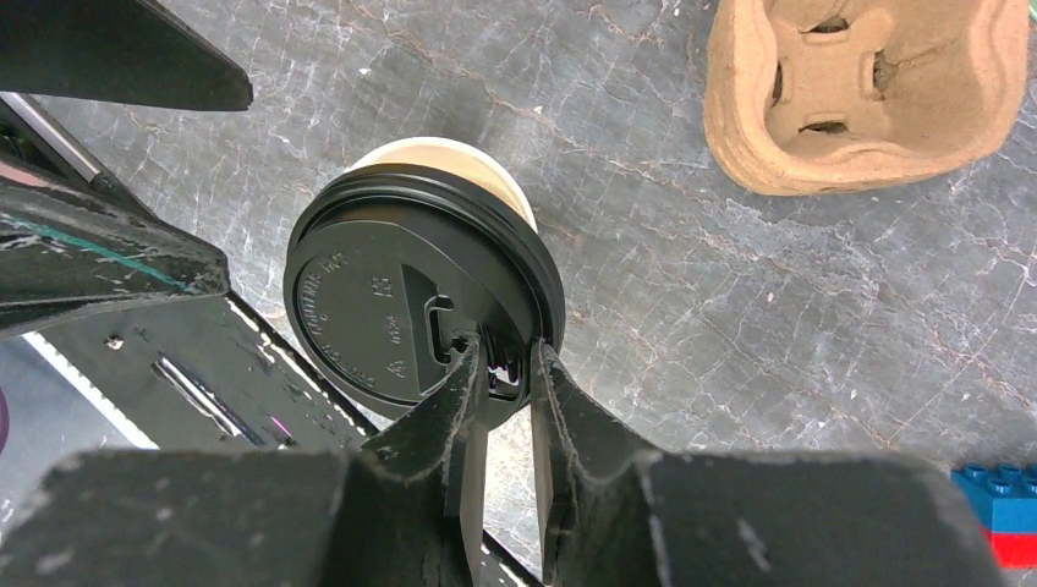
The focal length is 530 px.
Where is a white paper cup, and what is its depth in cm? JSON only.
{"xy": [429, 152], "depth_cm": 16.1}
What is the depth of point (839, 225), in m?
0.287
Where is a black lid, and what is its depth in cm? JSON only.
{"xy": [422, 268], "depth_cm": 13.6}
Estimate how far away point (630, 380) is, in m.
0.313
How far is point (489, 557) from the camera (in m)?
0.340
